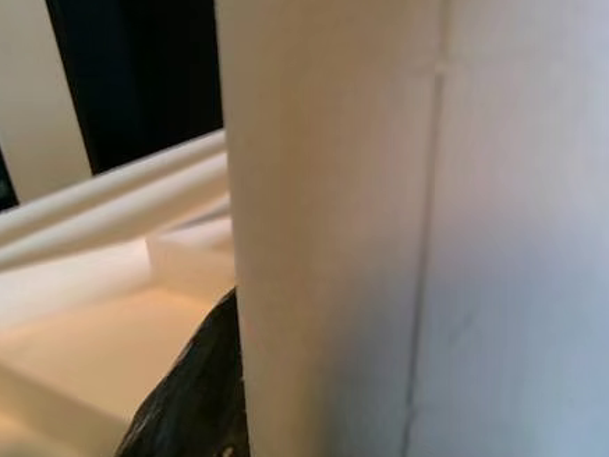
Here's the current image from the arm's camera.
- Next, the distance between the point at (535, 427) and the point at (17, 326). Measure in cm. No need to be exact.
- 31cm
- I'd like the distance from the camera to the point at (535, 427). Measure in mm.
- 51mm
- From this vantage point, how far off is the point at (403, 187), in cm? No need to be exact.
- 5cm
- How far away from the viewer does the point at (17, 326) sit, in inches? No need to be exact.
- 12in
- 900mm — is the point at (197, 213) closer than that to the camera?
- yes
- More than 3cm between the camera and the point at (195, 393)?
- yes
